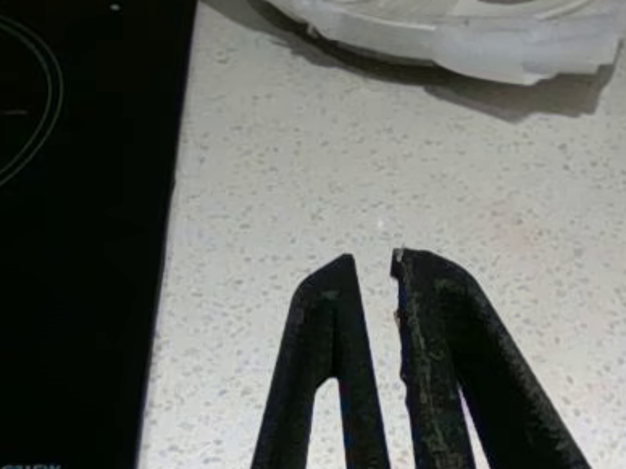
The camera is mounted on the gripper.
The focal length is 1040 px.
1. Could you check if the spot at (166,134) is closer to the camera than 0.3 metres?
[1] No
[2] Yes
1
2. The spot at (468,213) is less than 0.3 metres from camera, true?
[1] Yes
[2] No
2
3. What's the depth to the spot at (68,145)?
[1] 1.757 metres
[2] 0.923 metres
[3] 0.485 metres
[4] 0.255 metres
3
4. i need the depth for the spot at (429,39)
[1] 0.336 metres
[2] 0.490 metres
2
